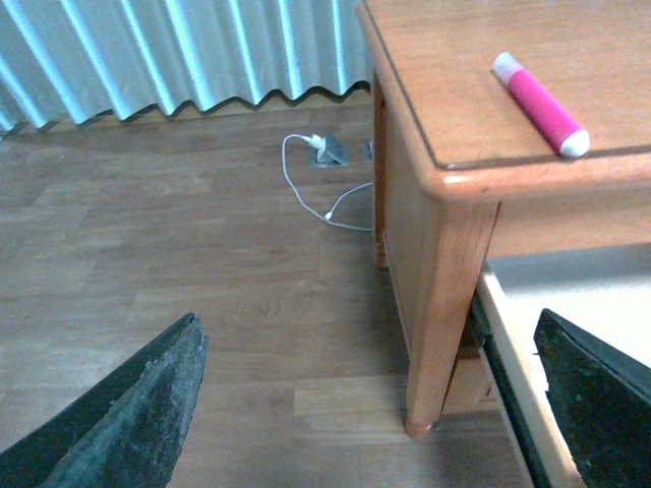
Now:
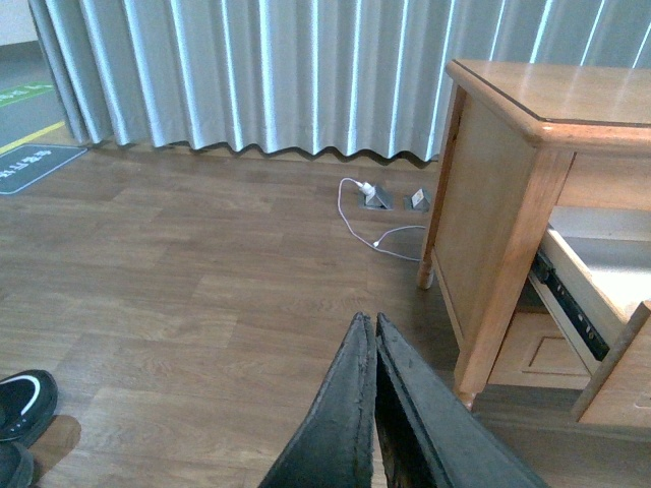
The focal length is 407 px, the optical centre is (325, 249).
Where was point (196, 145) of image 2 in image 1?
[122, 115]
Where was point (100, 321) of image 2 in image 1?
[26, 370]
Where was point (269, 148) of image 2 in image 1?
[204, 105]
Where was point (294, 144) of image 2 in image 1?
[233, 94]
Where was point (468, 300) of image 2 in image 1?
[410, 325]
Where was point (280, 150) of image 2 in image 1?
[218, 104]
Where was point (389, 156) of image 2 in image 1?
[341, 91]
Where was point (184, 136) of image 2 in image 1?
[106, 105]
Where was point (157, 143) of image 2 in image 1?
[77, 120]
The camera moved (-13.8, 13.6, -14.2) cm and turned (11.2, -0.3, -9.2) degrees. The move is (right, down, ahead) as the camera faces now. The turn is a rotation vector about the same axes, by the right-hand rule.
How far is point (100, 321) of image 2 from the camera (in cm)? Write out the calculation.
In image 1: (26, 370)
Lens distortion: small
With the camera's turn undone = (26, 370) rotated by (-11.2, 0.3, 9.2) degrees = (-14, 407)
Disparity in x = -14 − 100 = -114 px
Pixels from centre = -14 − 325 = -339 px
Depth = (focal length × move right − pixels from centre × move ahead) ÷ disparity = (407 × (-13.8) − (-339) × (-14.2)) ÷ (-114) = (-5616.6 − 4813.8) ÷ (-114) = -10430.4 ÷ (-114) = 91.5 cm
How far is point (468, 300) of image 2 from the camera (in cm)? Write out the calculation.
In image 1: (410, 325)
Lens distortion: small
With the camera's turn undone = (410, 325) rotated by (-11.2, 0.3, 9.2) degrees = (397, 425)
Disparity in y = 425 − 300 = 125 px
Pixels from centre = 425 − 249 = 176 px
Depth = (focal length × move down − pixels from centre × move ahead) ÷ disparity = (407 × 13.6 − 176 × (-14.2)) ÷ 125 = (5535.2 − (-2499.2)) ÷ 125 = 8034.4 ÷ 125 = 64.3 cm
